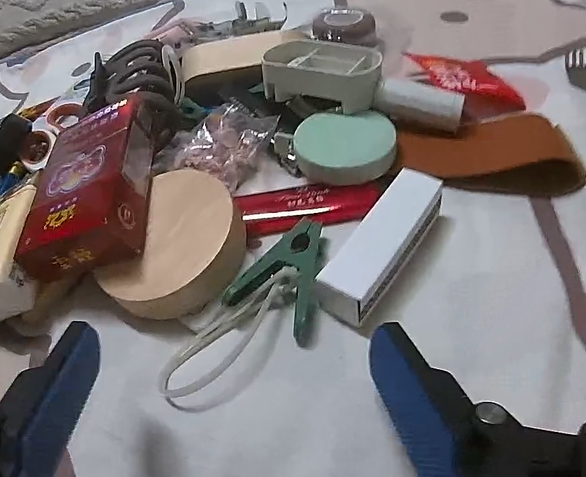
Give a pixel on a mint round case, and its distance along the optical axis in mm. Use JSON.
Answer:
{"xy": [342, 149], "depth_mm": 185}

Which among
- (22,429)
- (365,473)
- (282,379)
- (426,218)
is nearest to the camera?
(22,429)

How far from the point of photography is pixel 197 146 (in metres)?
0.204

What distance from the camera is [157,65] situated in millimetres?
220

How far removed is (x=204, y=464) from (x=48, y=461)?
6.3 cm

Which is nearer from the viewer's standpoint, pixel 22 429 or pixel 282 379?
pixel 22 429

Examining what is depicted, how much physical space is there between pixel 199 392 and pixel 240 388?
0.58 inches

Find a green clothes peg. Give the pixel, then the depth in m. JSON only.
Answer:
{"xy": [289, 269], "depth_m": 0.154}

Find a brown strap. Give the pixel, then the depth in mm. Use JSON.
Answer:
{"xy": [498, 154], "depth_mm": 174}

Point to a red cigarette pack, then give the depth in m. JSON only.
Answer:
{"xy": [89, 198], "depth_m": 0.151}

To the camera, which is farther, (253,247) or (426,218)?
(253,247)

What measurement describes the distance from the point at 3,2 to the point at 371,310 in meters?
0.775

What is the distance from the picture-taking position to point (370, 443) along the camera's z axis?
11.8 centimetres

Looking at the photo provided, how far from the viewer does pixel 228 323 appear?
6.15 inches

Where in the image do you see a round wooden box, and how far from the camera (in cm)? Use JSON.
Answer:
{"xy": [174, 248], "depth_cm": 15.8}

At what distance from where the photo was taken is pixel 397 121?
0.211m

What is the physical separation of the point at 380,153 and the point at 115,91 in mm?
147

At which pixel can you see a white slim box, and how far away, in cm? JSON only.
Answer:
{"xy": [377, 253], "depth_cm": 14.4}

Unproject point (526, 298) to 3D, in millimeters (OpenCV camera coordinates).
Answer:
(86, 22, 137)

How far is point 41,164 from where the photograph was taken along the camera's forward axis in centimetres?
24.2

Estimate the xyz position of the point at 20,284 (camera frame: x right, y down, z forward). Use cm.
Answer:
(-11.4, 2.1, 15.1)

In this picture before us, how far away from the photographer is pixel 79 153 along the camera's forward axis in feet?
0.584

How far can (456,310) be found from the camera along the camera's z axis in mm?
142
